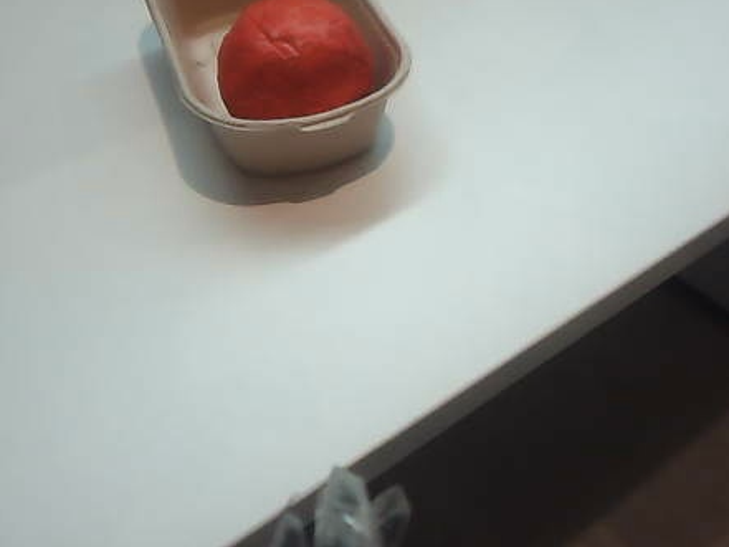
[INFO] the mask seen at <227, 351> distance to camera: not in view
[INFO] the spot at pixel <359, 195> distance from the spot at pixel <281, 400>: 4.7 in
[INFO] pixel of the paper lunchbox: <273, 141>
